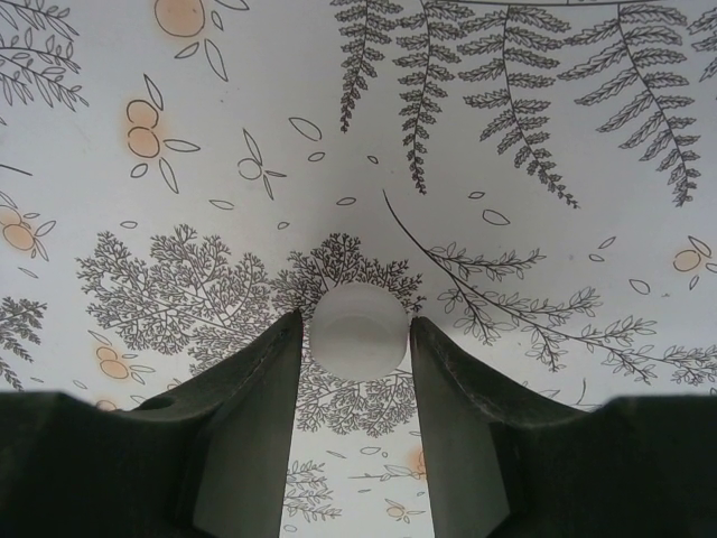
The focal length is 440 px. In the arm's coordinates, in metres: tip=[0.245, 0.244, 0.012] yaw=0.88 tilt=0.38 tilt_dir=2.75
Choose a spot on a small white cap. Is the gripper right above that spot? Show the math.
Small white cap: at (360, 324)
Where the gripper would land: (355, 323)
Error right in the picture ≈ 0.003 m
Error up in the picture ≈ 0.009 m
Picture right, in the arm's axes = (cos(yaw), sin(yaw)) = (cos(0.88), sin(0.88)) = (0.637, 0.771)
Picture up, in the arm's axes = (-sin(yaw), cos(yaw)) = (-0.771, 0.637)
Move = error right × picture right + error up × picture up = 0.003 × (0.637, 0.771) + 0.009 × (-0.771, 0.637) = (-0.005, 0.008) m
New position = tip + move = (0.245, 0.244) + (-0.005, 0.008) = (0.240, 0.252) m
Distance to move = √((-0.005)² + 0.008²) = 0.009 m
Lined up (within 0.02 m)? 0.009 < 0.02, so yes
